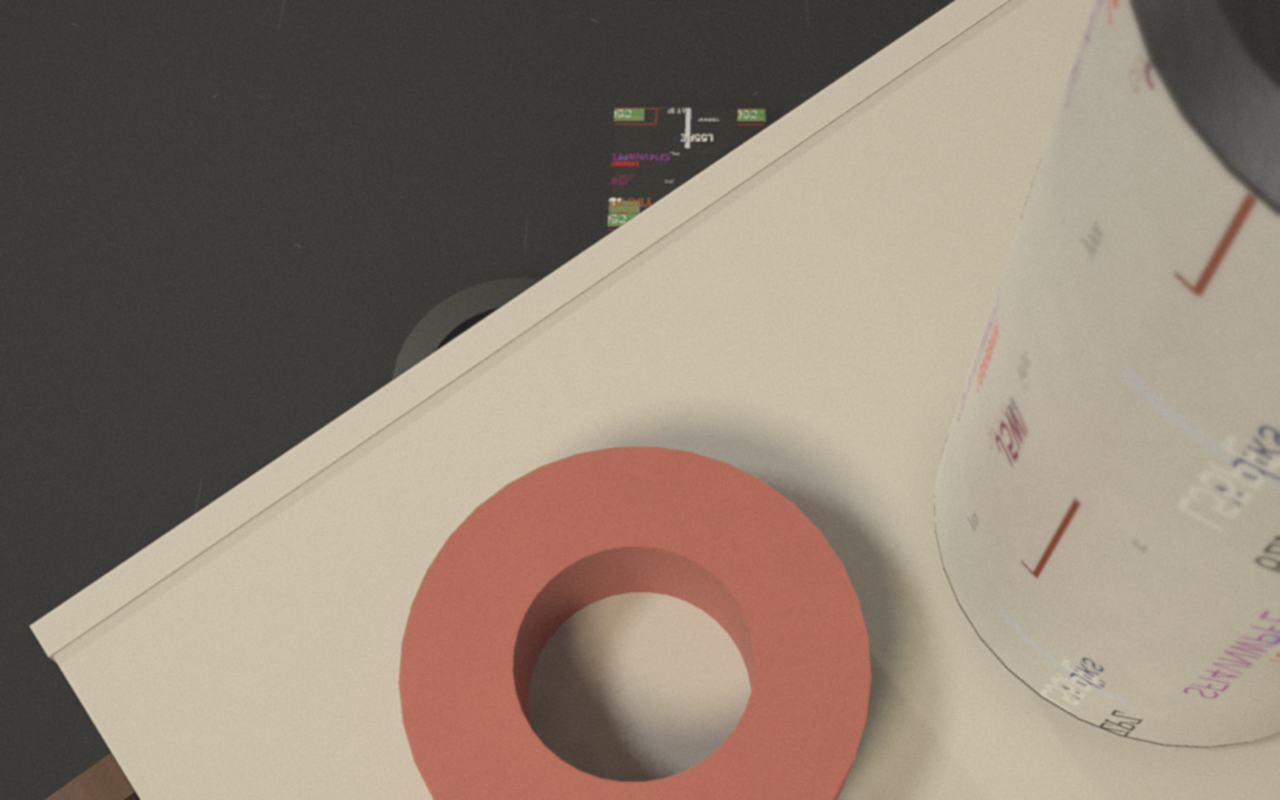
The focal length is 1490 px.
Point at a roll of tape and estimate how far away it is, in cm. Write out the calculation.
Position in the image: (624, 547)
Endpoints: (407, 623), (863, 623)
Size in the image = 863 - 407 = 456 px
Real size: about 6.1 cm
Depth = focal length * real size / size in the image = 1490 * 6.1 / 456 = 19.9 cm
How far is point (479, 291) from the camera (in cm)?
66.7
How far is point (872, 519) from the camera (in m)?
0.224
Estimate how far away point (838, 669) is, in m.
0.194
